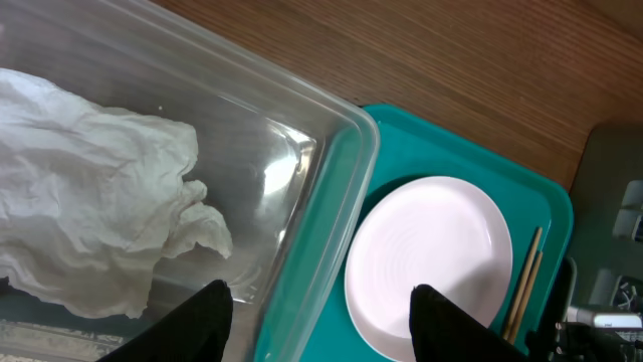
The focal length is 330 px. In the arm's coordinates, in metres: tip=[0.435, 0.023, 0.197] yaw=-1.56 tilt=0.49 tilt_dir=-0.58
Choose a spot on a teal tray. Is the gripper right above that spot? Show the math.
Teal tray: pixel (423, 151)
Going straight down, the gripper lands at: (257, 207)
Error right in the picture ~ 0.164 m
Error up in the picture ~ 0.051 m
Picture right, in the arm's axes = (cos(yaw), sin(yaw)) = (cos(-1.56), sin(-1.56)) = (0.011, -1.000)
Picture up, in the arm's axes = (-sin(yaw), cos(yaw)) = (1.000, 0.011)
Move = error right * picture right + error up * picture up = 0.164 * (0.011, -1.000) + 0.051 * (1.000, 0.011) = (0.053, -0.163) m
New position = tip + move = (0.435, 0.023) + (0.053, -0.163) = (0.488, -0.140) m
Distance to move = sqrt(0.053**2 + (-0.163)**2) = 0.171 m
Lined up (within 0.02 m)? 0.171 >= 0.02, so no
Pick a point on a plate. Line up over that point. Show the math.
Plate: pixel (432, 240)
Going straight down, the gripper lands at: (257, 207)
Error right in the picture ~ 0.175 m
Error up in the picture ~ -0.040 m
Picture right, in the arm's axes = (cos(yaw), sin(yaw)) = (cos(-1.56), sin(-1.56)) = (0.011, -1.000)
Picture up, in the arm's axes = (-sin(yaw), cos(yaw)) = (1.000, 0.011)
Move = error right * picture right + error up * picture up = 0.175 * (0.011, -1.000) + (-0.040) * (1.000, 0.011) = (-0.038, -0.175) m
New position = tip + move = (0.435, 0.023) + (-0.038, -0.175) = (0.397, -0.152) m
Distance to move = sqrt((-0.038)**2 + (-0.175)**2) = 0.179 m
Lined up before the move (within 0.02 m)? 0.179 >= 0.02, so no
